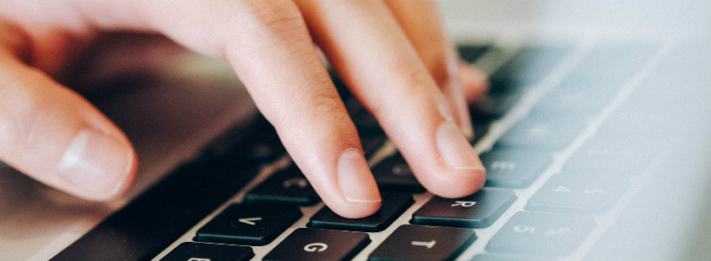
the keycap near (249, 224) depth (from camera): 18.6 cm.
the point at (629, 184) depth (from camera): 18.6 cm.
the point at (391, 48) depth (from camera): 21.5 cm.
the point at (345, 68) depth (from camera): 21.7 cm.
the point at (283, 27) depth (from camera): 20.9 cm.
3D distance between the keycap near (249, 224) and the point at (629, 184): 6.7 cm.
